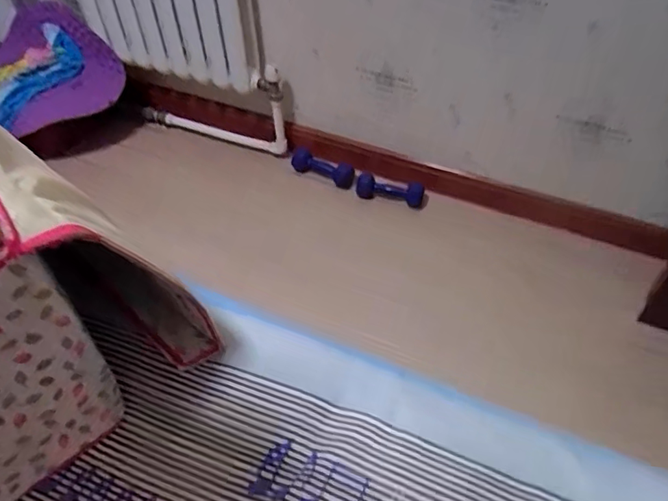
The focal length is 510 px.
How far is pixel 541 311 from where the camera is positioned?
1.428 metres

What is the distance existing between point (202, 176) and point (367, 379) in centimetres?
154.6

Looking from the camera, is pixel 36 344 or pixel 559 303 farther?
pixel 559 303

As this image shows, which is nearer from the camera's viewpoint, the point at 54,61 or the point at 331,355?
the point at 331,355

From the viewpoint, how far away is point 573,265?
141.3cm

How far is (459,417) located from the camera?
18.23 inches

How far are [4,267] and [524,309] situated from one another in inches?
52.46

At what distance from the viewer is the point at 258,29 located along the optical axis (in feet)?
4.679

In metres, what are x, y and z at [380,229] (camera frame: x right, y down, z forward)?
(0.147, -0.067, 1.604)

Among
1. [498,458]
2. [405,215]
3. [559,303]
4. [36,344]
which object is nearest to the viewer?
[36,344]

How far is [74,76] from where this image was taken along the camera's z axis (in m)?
1.753

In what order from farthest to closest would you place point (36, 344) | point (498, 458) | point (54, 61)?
1. point (54, 61)
2. point (498, 458)
3. point (36, 344)

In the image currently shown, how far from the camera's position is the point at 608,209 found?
1.506 metres

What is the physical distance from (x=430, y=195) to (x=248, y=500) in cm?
128.4

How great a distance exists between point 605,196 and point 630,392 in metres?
0.567

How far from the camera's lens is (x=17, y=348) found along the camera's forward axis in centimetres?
35.2

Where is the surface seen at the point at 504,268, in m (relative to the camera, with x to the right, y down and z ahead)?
(0.498, 0.054, 1.459)

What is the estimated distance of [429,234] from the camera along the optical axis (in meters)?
1.545

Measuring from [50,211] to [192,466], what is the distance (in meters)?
0.255

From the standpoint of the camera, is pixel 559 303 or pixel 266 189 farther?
pixel 266 189

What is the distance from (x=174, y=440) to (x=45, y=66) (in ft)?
5.508

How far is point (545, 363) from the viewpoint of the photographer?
4.596 feet

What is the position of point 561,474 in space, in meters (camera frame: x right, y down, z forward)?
(0.193, 0.190, 0.420)
